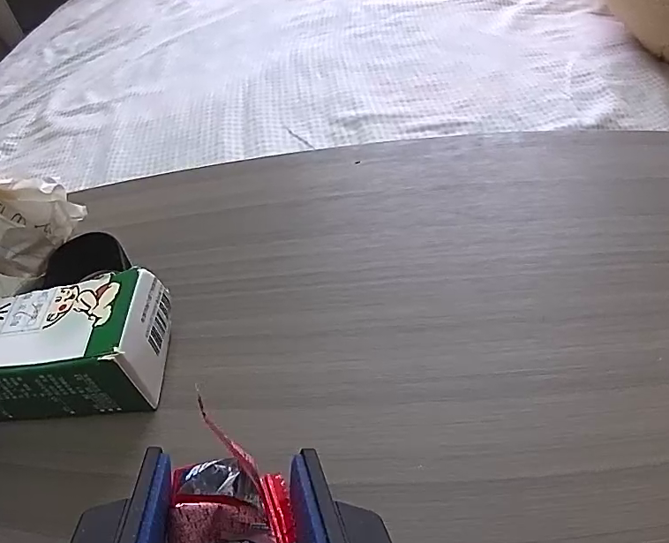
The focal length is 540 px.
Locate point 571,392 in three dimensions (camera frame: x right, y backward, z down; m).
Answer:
(0.068, -0.140, 0.032)

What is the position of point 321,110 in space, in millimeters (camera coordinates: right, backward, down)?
(-7, -452, -138)

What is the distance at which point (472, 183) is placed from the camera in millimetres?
207

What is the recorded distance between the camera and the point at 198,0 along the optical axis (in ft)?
2.61

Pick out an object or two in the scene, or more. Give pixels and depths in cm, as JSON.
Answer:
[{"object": "red wrapper", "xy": [229, 515], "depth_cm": 10.2}]

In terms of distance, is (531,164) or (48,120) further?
(48,120)

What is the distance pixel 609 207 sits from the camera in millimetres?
187

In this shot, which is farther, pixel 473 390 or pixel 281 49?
pixel 281 49

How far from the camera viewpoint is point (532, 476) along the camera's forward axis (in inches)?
4.97

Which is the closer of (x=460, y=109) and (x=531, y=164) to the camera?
(x=531, y=164)

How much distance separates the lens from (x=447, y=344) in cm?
15.9

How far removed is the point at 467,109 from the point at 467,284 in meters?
0.29

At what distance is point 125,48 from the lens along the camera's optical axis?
696 millimetres

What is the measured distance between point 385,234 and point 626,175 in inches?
4.21

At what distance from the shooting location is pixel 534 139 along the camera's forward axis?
221 mm

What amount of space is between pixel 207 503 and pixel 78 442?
7.5 centimetres

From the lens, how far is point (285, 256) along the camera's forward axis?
0.20 metres

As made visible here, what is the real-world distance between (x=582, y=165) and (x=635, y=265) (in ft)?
0.18
